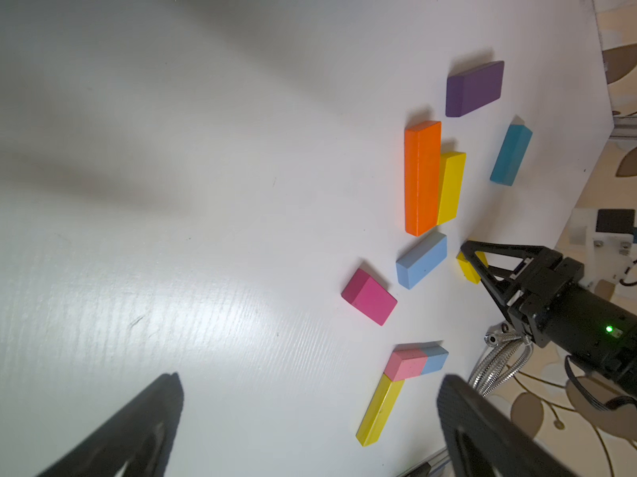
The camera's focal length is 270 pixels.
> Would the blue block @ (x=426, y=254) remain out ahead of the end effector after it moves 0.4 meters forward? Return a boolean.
False
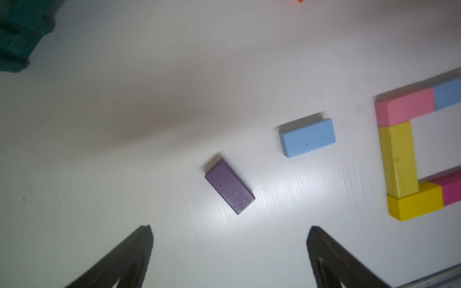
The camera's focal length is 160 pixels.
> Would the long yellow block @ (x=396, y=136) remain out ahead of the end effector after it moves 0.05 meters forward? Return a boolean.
True
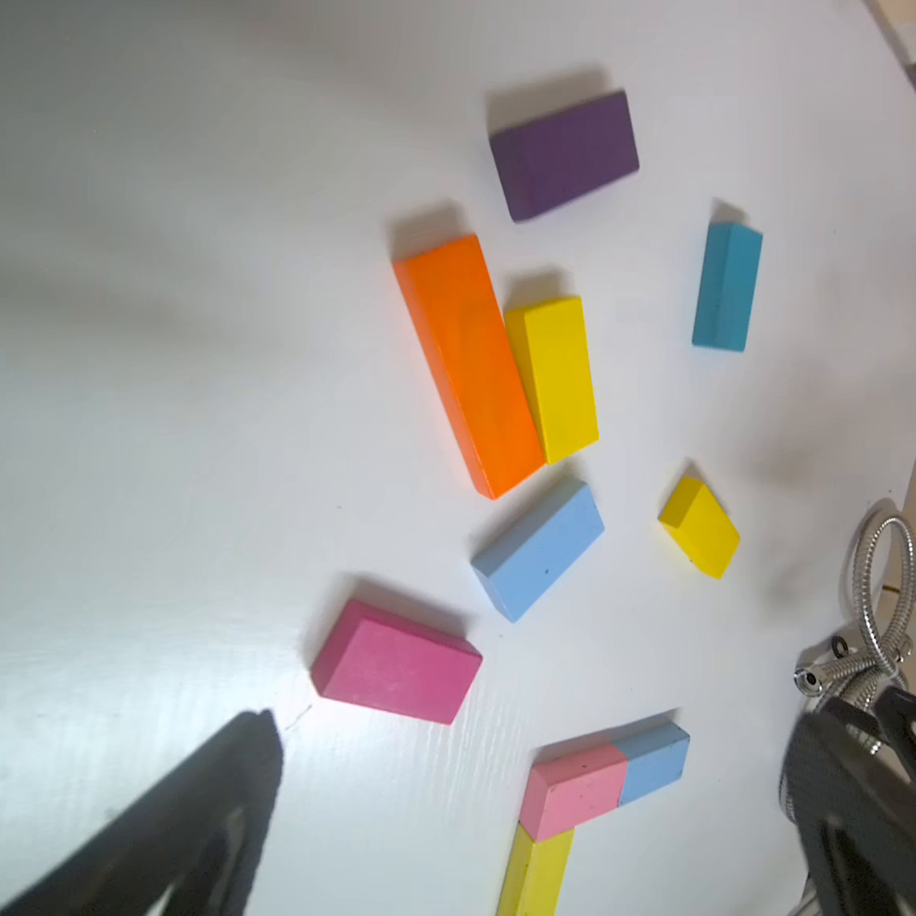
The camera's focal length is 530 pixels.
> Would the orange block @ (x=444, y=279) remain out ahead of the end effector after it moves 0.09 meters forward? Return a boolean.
True
